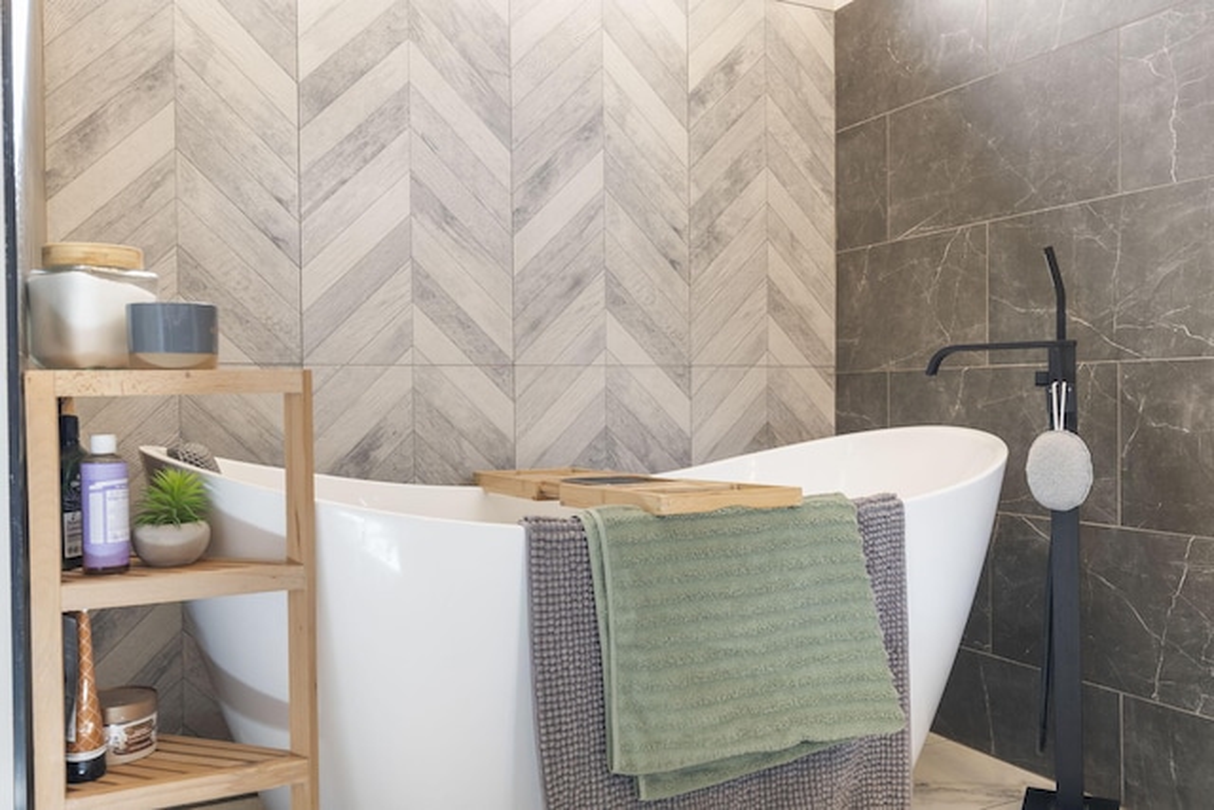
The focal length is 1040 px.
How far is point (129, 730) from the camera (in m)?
1.528
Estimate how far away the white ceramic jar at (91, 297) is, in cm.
142.4
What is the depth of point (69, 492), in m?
1.430
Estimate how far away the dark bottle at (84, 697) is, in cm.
143.7
